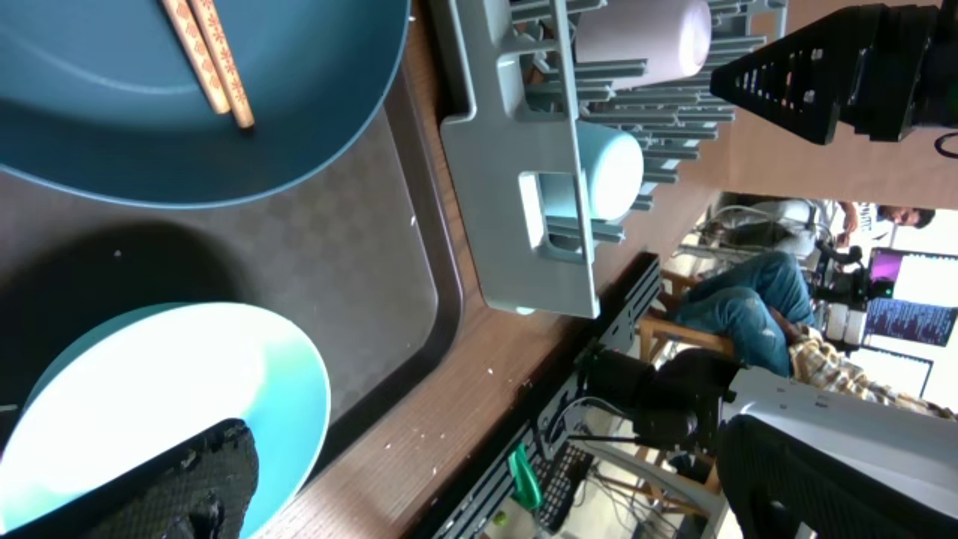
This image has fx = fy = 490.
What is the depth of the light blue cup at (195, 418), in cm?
18.6
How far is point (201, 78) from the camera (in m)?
0.200
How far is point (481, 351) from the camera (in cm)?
41.5
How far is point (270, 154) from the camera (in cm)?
21.1
